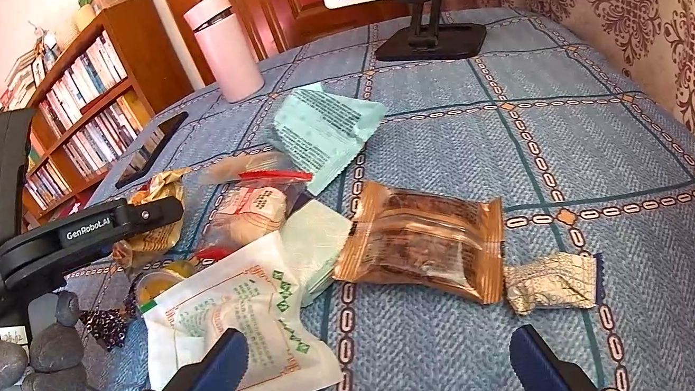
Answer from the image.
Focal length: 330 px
right or left: where does the pink bottle at pixel (217, 29) have to go to get to the orange snack pack at pixel (408, 237)?

right

In the frame, which way do you look from the orange snack pack at pixel (408, 237) to find the pink bottle at pixel (217, 29): down or up?

up

The orange snack pack at pixel (408, 237) is the target. Does the pink bottle at pixel (217, 29) need to go farther from the camera or closer to it to reach it? Answer with one word.

closer

